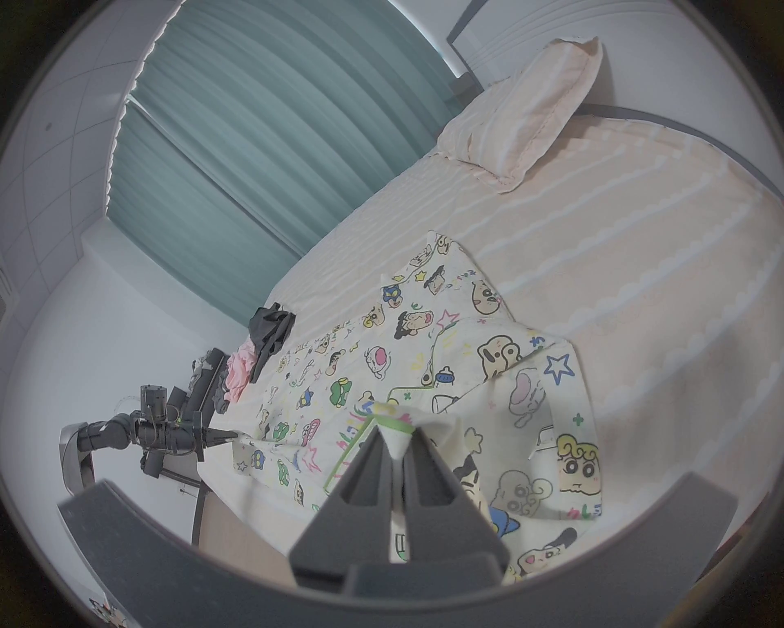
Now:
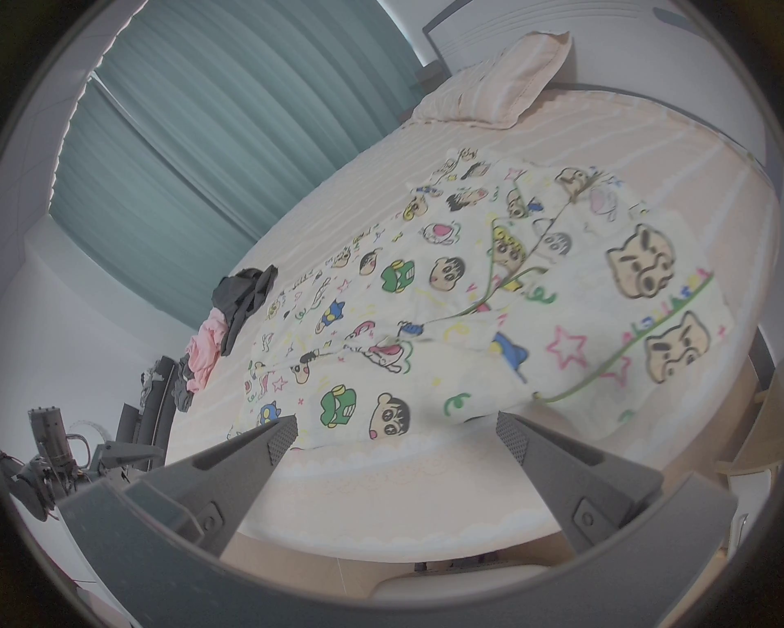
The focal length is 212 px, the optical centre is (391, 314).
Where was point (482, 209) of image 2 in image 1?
[416, 344]
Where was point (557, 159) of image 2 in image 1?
[530, 277]
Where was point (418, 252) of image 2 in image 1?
[357, 375]
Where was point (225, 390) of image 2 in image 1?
[248, 414]
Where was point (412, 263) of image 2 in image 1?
[350, 385]
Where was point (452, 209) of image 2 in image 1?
[396, 334]
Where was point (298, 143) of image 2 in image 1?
[334, 167]
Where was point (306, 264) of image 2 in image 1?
[309, 327]
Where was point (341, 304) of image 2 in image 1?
[311, 393]
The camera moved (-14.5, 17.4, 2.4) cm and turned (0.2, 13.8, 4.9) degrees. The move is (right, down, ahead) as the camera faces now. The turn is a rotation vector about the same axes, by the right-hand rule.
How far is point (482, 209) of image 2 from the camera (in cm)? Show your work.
Match in image 1: (416, 344)
Lens distortion: too large to triangulate
Depth by eye ≈ 23.4 cm
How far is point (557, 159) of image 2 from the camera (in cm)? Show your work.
Match in image 1: (530, 277)
Lens distortion: too large to triangulate
Depth by eye ≈ 21.4 cm
